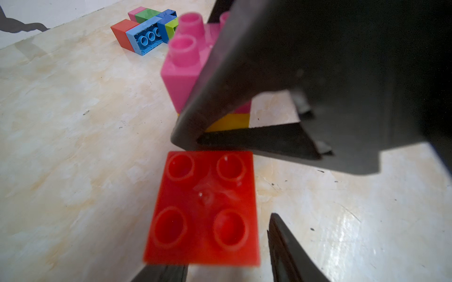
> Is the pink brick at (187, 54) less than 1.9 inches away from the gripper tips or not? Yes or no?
no
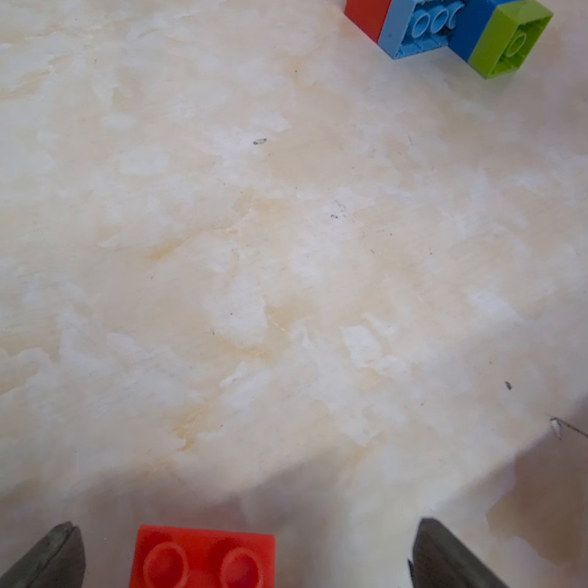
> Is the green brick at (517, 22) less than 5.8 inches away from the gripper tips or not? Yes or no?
no
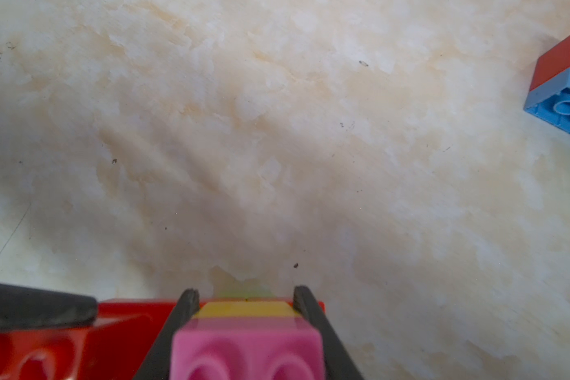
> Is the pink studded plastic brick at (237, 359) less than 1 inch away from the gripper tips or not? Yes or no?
no
